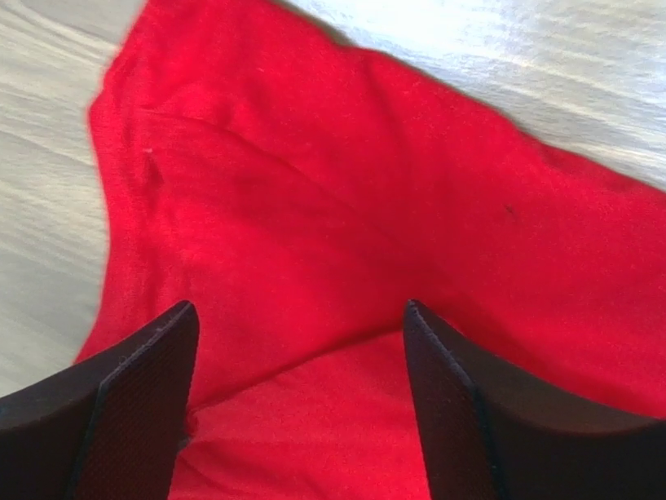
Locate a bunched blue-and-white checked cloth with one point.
I don't see any bunched blue-and-white checked cloth in this image.
